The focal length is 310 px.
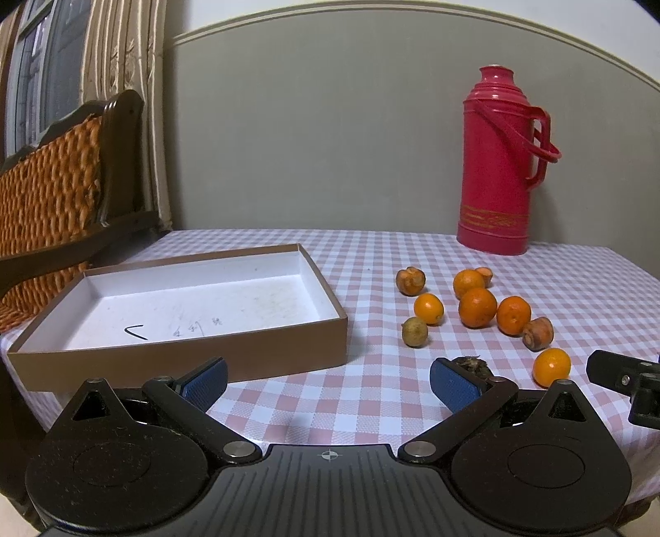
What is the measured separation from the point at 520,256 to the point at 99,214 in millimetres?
902

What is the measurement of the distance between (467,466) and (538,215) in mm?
741

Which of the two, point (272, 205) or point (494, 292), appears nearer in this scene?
point (494, 292)

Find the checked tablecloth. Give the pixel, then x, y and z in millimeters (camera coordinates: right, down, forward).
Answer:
[371,397], at (31, 82, 214)

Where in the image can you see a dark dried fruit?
(472, 364)

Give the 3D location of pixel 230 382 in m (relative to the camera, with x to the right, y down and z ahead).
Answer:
(-0.079, 0.077, 0.228)

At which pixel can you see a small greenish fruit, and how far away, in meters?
(415, 331), 0.261 meters

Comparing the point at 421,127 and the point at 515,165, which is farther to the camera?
the point at 421,127

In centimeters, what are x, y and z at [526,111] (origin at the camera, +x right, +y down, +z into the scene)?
(35.0, -30.9, 40.0)

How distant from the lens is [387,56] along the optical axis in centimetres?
52.5

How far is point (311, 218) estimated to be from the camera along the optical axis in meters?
0.699

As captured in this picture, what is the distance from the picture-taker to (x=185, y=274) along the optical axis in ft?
1.255

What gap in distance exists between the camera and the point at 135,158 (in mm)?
622

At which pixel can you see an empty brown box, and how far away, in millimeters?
[177, 355], 205 millimeters

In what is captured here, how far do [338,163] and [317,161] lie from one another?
47 mm

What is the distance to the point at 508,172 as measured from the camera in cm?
45.0

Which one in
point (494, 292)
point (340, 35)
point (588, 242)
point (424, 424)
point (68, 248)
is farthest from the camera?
point (588, 242)

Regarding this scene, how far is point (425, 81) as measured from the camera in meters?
0.534

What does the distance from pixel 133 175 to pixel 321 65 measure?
1.728ft

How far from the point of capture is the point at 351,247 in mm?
547

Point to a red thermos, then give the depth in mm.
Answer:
(501, 165), 451 mm

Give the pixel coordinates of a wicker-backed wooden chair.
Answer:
(54,194)

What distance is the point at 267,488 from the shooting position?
1.92 inches
